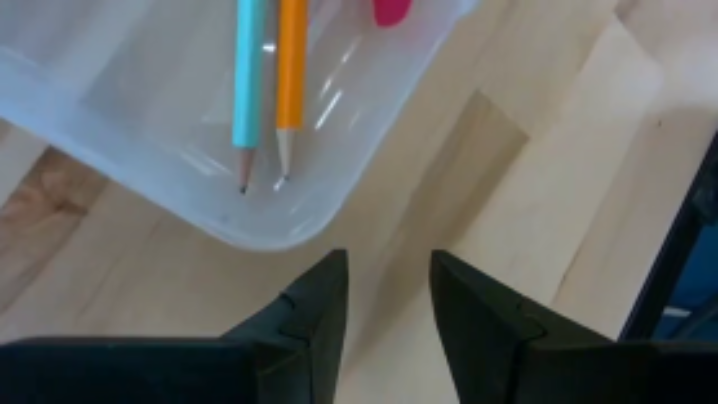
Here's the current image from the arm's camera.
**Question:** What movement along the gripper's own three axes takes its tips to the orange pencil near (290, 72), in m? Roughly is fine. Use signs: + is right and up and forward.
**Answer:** -0.03, 0.06, 0.01

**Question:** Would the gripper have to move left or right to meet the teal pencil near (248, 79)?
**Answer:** left

